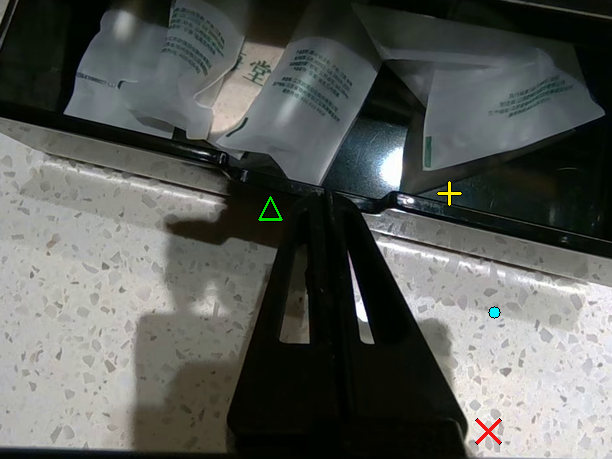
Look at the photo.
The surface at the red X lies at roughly 6.1 in from the camera.
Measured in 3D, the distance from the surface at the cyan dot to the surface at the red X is 1.6 in.
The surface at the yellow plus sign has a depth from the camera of 6.5 in.
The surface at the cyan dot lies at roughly 6.3 in from the camera.
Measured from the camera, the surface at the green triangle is 6.4 in away.
